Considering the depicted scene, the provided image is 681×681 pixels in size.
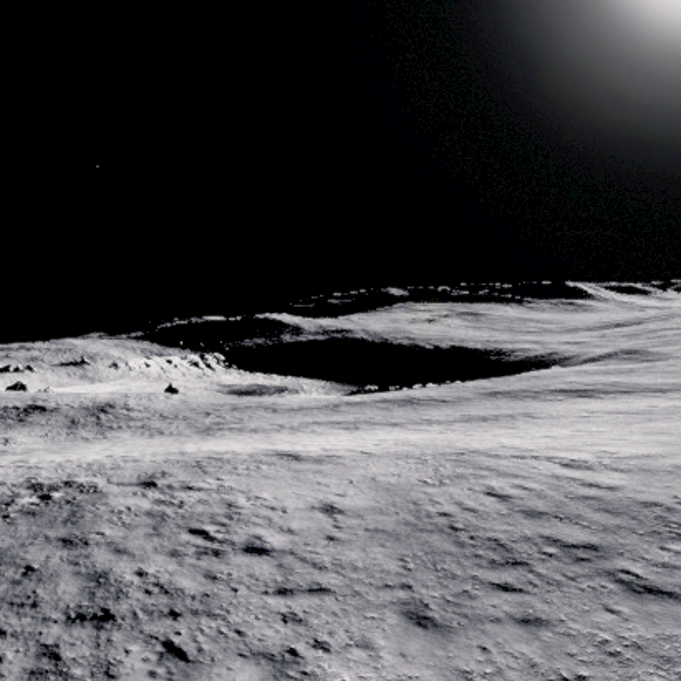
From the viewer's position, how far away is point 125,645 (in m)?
8.53

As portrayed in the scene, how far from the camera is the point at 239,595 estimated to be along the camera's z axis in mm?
9941

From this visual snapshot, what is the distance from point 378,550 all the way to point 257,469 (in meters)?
9.85

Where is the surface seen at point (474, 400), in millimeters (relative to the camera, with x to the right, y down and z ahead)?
(13707, 6505, 53240)

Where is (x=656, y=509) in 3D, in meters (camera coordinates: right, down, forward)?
(7.94, 4.30, 12.57)

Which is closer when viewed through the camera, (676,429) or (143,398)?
(676,429)

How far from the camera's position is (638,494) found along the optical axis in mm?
13800

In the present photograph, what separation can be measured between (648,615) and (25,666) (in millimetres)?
10343

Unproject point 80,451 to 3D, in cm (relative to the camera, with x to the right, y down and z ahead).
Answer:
(-1757, 782, 3560)

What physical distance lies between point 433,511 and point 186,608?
6941mm

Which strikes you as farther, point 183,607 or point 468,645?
point 183,607

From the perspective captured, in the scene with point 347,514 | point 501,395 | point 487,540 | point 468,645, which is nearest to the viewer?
point 468,645

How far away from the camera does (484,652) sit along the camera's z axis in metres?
7.52

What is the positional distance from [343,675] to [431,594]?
2.72 metres

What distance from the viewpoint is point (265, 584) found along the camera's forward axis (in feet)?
33.9

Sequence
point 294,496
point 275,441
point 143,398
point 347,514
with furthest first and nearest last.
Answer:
point 143,398
point 275,441
point 294,496
point 347,514

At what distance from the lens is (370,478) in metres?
17.9

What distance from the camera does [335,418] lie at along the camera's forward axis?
159 feet

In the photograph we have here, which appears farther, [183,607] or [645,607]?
[183,607]

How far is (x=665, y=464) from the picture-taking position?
1659 centimetres

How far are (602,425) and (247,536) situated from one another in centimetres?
2421

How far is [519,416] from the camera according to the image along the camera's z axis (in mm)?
39516

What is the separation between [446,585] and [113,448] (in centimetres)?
3315
